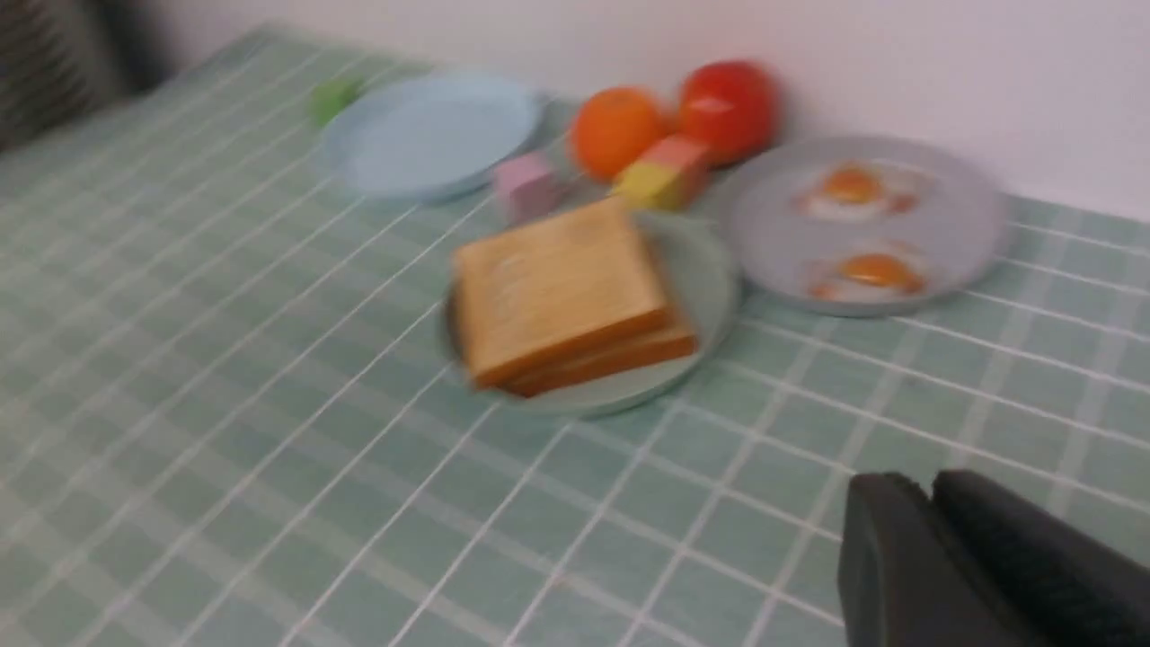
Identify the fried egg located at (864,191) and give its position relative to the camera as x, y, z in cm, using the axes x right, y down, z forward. (19.0, -10.2, 56.9)
